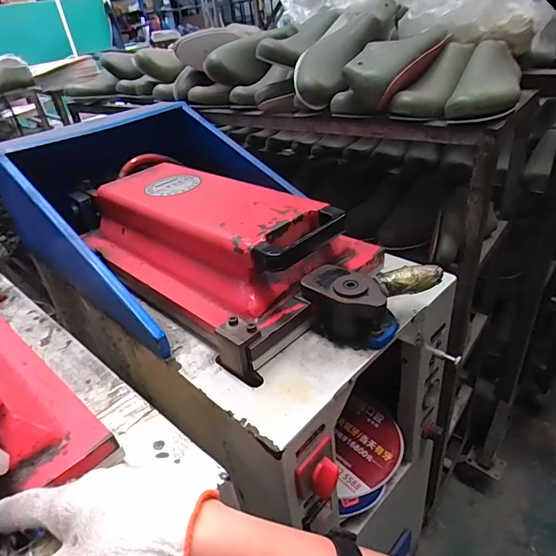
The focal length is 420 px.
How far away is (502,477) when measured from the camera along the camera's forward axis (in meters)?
1.227

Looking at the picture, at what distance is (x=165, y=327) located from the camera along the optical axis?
62.3cm

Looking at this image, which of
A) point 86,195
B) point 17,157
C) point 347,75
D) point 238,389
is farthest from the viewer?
point 86,195

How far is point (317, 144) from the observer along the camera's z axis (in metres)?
1.211

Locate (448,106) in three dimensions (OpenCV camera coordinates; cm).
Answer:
(24.8, -24.9, 61.8)

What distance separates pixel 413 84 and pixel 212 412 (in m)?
0.593

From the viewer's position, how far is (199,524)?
0.952 feet

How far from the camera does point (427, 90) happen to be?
0.659 meters

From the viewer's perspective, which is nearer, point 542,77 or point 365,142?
point 542,77

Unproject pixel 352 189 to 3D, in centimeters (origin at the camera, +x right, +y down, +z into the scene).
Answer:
(15.5, -18.4, 88.6)

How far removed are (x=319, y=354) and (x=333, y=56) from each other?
0.525 meters

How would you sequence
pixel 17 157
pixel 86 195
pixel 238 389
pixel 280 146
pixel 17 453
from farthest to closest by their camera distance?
1. pixel 280 146
2. pixel 86 195
3. pixel 17 157
4. pixel 238 389
5. pixel 17 453

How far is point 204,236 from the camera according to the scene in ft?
1.893

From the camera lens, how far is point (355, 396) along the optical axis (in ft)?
2.691

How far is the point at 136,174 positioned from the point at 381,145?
2.094ft

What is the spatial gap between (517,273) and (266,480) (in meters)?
0.846

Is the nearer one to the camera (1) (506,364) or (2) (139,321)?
(2) (139,321)

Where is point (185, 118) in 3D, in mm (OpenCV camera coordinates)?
(-202, -348, 924)

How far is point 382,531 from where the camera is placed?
1091mm

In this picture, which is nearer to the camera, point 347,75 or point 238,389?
point 238,389

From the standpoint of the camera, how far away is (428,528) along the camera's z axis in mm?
1201

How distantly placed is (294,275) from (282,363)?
126 mm

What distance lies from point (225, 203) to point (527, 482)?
4.139 ft
